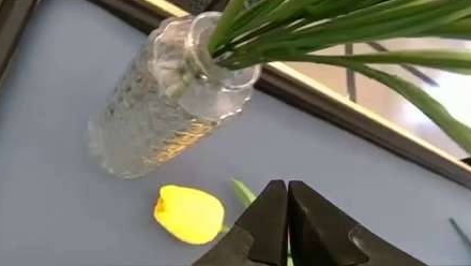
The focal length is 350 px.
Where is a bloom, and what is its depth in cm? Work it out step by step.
Position in the image: (188, 209)
Edge pixels: (155, 205), (221, 224)
Span in pixels = √((221 - 155)² + (224 - 205)²) = 69 px
Real span ≈ 4.7 cm
Depth = focal length · real span / span in pixels = 350 · 4.7 / 69 = 23.8 cm
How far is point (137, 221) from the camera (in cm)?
22.4
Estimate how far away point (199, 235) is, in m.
0.233
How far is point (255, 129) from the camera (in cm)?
31.1
